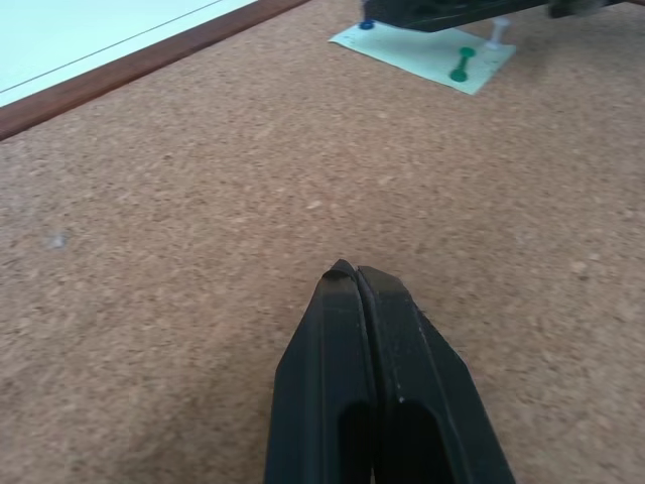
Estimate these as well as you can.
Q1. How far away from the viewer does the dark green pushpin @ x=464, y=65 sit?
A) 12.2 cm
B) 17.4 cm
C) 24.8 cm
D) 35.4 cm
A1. B

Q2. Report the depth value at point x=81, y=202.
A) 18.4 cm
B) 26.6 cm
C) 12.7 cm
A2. C

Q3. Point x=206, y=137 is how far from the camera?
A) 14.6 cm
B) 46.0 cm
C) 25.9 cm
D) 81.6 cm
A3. A

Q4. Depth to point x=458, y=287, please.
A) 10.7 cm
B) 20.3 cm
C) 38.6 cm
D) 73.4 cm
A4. A

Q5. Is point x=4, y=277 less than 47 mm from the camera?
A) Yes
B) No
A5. B

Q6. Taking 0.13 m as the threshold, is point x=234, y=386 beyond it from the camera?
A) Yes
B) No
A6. B

